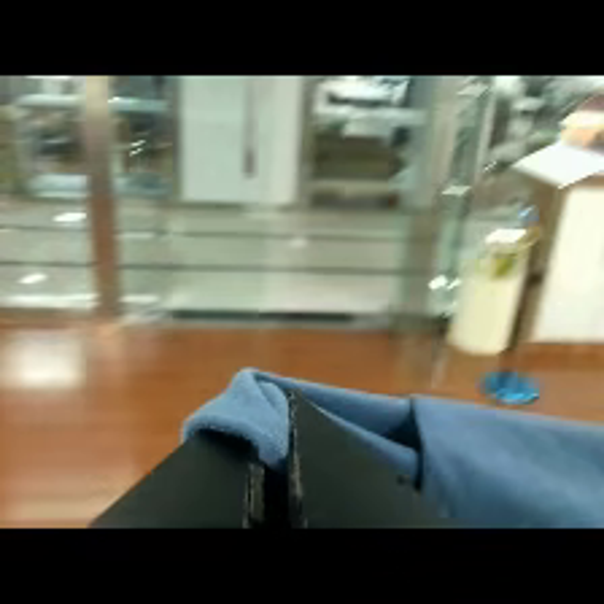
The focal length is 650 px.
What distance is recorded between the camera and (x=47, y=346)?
143.7cm

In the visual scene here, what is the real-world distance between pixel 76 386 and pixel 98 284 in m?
0.330

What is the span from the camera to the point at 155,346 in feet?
4.791

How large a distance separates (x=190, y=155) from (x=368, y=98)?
0.401 m

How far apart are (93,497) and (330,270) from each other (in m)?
0.800

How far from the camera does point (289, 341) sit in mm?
1521

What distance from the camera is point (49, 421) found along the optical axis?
3.887 ft

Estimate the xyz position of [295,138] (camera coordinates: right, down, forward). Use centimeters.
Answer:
(3.0, -37.9, 141.2)

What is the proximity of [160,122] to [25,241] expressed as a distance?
16.65 inches

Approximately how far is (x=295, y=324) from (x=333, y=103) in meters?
0.527

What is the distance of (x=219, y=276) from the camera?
1559 mm

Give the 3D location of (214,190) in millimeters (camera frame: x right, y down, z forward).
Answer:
(-151, -276, 1459)

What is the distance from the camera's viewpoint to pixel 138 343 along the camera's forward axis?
1.466 meters

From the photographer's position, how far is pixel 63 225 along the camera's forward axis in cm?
147.3

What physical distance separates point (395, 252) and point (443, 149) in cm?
27.8

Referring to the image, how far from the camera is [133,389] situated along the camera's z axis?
1.294 metres

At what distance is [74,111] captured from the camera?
135.2 centimetres

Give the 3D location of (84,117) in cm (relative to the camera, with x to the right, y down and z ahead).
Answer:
(-41.3, -41.0, 135.9)
